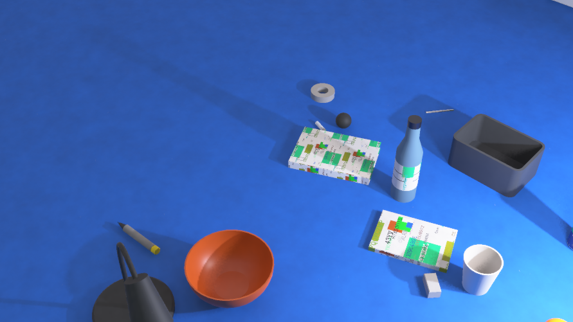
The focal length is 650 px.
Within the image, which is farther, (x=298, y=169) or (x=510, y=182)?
(x=298, y=169)

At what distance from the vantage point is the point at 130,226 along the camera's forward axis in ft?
4.878

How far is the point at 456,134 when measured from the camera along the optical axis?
5.271ft

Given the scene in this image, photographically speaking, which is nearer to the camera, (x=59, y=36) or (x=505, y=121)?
(x=505, y=121)

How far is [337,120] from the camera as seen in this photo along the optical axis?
1739 millimetres

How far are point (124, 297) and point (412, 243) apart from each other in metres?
0.628

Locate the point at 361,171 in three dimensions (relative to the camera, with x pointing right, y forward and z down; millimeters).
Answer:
(184, 1604, 27)

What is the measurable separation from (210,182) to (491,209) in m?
0.676

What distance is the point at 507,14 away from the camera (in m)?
2.195

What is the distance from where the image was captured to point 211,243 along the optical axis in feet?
4.584

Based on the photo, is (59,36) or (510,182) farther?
(59,36)

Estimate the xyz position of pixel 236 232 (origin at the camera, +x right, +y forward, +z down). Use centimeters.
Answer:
(-10.6, 139.6, 15.2)

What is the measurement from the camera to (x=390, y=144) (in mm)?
1713

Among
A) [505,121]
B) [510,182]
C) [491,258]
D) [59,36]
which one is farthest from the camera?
[59,36]

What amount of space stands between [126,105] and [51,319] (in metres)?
0.705

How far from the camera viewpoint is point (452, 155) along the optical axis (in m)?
1.627

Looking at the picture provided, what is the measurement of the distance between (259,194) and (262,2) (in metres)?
0.924

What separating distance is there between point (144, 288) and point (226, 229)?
458 mm

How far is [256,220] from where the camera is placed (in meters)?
1.517

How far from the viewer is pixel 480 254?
136.5 centimetres

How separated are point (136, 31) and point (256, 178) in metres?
0.804

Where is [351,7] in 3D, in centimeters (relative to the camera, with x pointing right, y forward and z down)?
(22.2, 223.4, -52.4)

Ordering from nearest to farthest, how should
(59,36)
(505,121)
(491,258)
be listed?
(491,258) → (505,121) → (59,36)
